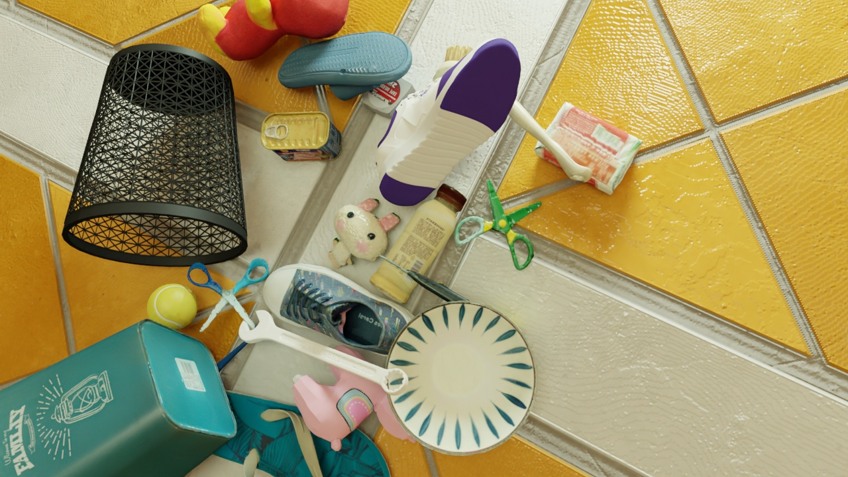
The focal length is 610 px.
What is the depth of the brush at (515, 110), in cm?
77.8
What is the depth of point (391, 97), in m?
0.849
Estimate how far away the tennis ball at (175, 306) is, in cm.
84.2
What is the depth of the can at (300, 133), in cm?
85.2
